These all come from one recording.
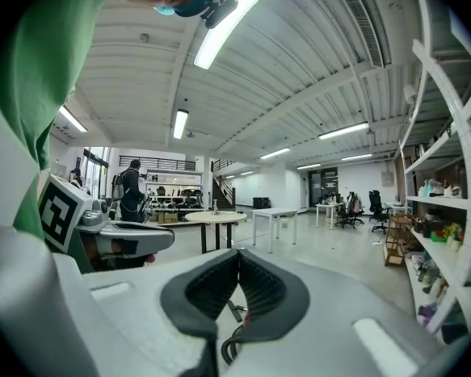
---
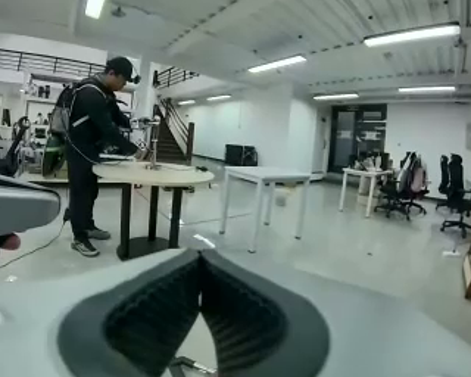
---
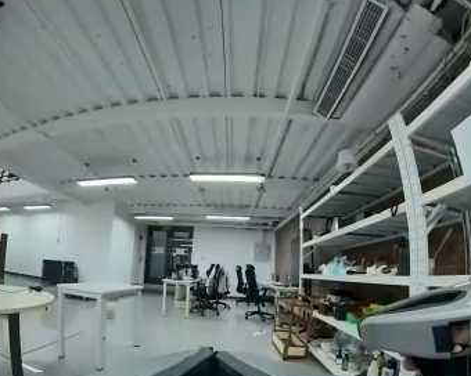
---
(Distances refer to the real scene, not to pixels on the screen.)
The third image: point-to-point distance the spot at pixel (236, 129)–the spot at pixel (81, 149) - 261 cm.
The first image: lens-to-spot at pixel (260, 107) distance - 227 cm.
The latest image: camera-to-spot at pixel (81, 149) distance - 313 cm.
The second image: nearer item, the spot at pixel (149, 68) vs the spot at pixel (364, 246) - The spot at pixel (364, 246).
